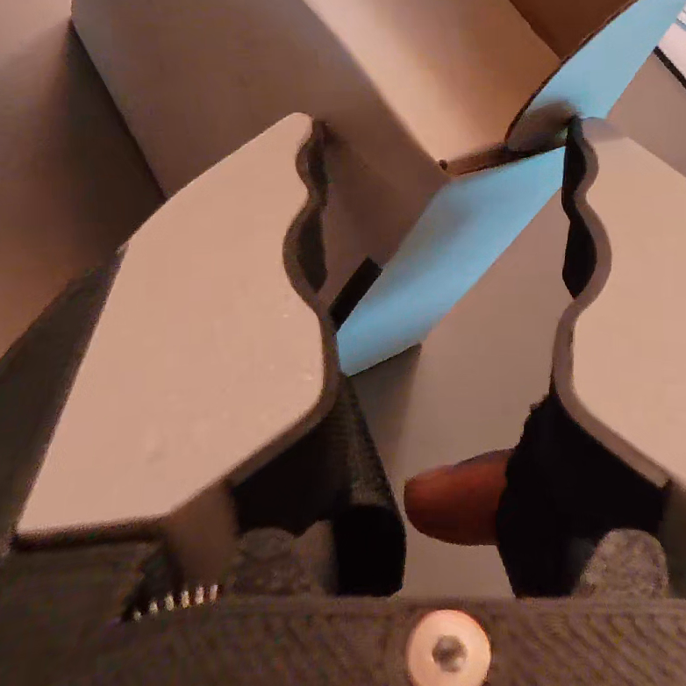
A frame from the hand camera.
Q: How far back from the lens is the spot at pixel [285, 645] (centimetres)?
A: It's about 5.8 cm away.
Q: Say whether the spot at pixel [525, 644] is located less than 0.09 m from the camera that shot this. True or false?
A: True.
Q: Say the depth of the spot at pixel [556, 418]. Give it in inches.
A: The depth is 3.0 in.
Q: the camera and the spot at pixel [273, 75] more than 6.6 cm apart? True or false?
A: True.
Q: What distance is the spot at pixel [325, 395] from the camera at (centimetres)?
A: The camera is 7.8 cm from the spot at pixel [325, 395].
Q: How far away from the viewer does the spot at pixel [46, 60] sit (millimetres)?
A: Estimated at 229 mm.
